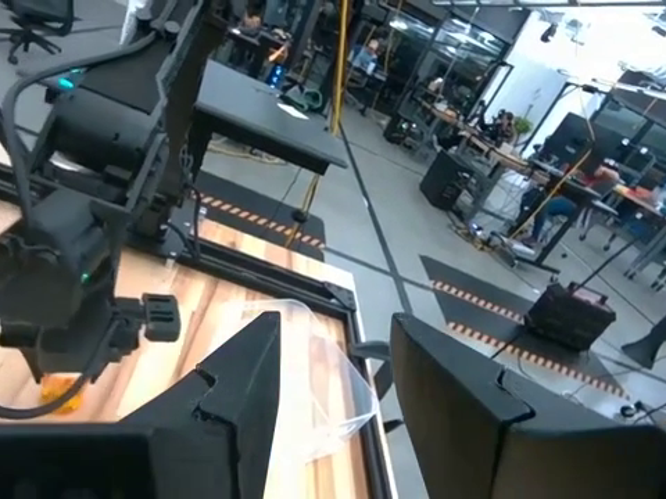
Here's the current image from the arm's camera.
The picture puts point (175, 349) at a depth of 1.8 ft.
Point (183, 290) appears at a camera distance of 2.2 ft.
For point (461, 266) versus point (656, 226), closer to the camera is point (461, 266).
